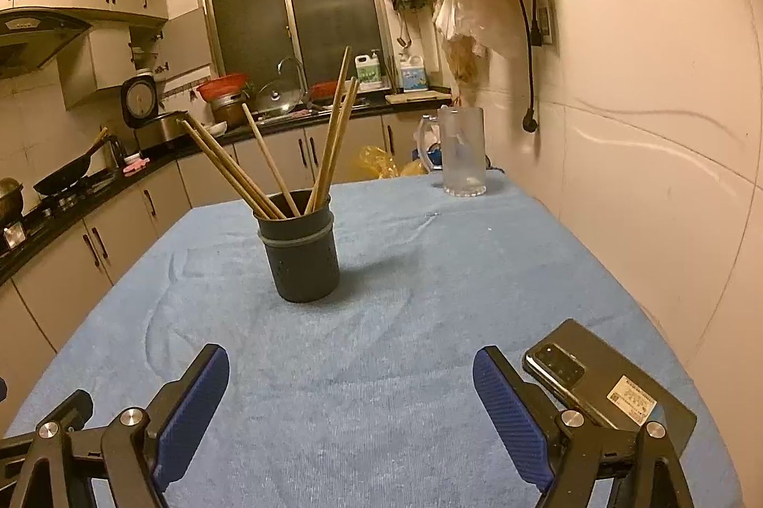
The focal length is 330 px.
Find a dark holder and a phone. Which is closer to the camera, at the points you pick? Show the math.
Dark holder: pixel (301, 244), depth ≈ 31.9 cm
Phone: pixel (574, 364), depth ≈ 20.4 cm
Comparison: 20.4 < 31.9
Closer: phone
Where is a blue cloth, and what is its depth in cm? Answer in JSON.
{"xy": [352, 456], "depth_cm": 19.2}
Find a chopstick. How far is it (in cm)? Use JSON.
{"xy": [334, 120], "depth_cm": 30.9}
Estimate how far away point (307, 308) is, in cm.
34.3
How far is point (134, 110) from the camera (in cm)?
143.7
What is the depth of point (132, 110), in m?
1.422
